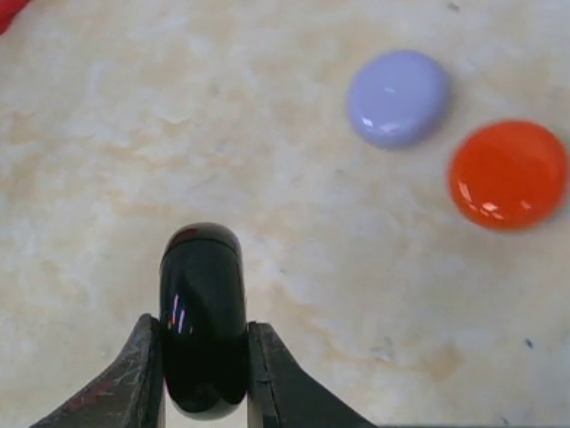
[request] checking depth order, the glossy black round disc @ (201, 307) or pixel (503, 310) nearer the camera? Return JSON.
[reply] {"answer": "glossy black round disc @ (201, 307)"}
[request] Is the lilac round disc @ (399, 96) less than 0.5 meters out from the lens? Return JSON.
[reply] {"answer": true}
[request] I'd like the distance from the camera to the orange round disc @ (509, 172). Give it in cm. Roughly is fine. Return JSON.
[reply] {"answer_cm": 25}
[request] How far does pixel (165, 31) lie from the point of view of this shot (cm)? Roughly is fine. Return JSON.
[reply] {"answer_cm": 39}
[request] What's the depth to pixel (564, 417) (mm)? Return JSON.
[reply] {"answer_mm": 234}
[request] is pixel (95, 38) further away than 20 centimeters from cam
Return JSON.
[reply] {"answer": true}
